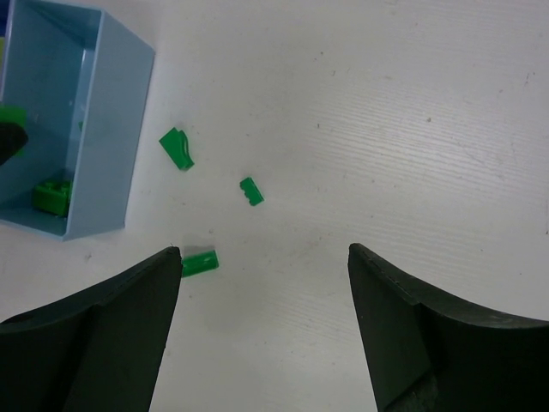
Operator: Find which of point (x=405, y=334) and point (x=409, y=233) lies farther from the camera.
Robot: point (x=409, y=233)
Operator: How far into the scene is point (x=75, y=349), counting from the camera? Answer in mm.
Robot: 71mm
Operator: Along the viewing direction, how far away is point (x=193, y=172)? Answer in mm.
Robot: 301mm
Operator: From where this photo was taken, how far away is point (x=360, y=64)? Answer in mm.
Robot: 272mm
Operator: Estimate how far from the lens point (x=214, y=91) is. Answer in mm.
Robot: 293mm
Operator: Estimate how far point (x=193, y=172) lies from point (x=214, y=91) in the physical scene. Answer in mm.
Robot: 73mm
